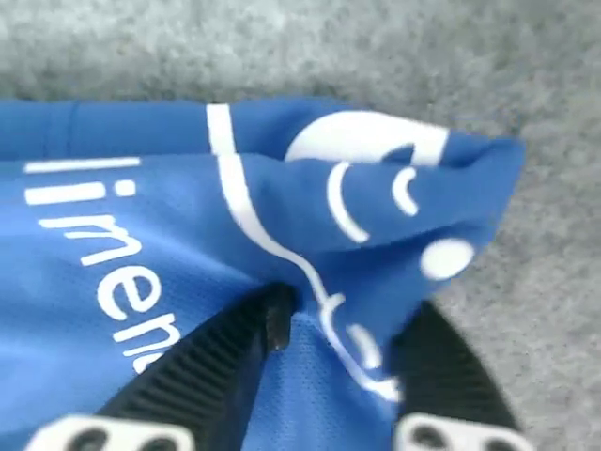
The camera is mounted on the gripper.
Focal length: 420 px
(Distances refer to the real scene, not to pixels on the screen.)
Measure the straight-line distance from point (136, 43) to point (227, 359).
about 0.071m

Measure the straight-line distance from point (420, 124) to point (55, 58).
about 0.080m

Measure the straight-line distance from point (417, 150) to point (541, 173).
about 0.033m

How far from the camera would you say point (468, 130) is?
about 0.097m

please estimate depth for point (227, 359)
about 0.096m

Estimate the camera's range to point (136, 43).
about 0.089m

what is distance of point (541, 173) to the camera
about 0.102m

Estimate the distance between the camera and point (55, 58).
about 0.090m

